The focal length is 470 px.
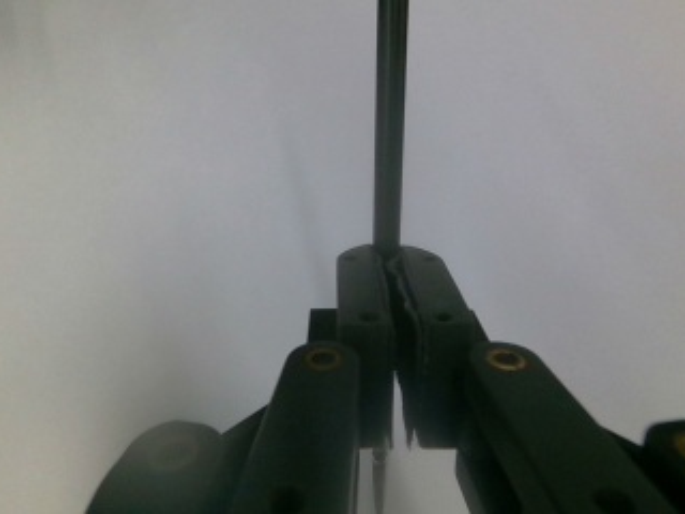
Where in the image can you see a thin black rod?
[388,118]

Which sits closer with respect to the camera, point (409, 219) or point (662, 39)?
point (409, 219)

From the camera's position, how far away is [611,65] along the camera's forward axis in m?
0.232

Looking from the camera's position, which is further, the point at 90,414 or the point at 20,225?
the point at 20,225

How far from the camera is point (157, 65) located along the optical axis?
252mm

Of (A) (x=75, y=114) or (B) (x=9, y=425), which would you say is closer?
(B) (x=9, y=425)

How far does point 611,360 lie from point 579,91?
0.432 feet

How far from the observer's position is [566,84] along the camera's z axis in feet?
0.755

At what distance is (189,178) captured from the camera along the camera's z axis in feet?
0.744

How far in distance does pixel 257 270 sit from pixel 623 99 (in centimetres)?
19.5

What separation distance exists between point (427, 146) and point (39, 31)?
0.233 meters

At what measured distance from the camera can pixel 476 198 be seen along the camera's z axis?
21.3 cm

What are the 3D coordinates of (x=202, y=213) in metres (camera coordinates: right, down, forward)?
(-0.066, -0.021, 0.220)

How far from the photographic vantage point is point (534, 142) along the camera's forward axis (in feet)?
0.724

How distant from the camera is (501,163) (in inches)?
8.58

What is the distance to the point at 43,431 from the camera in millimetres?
191

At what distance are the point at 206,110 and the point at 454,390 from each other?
211mm

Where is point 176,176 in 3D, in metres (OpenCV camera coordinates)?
(-0.081, -0.039, 0.228)
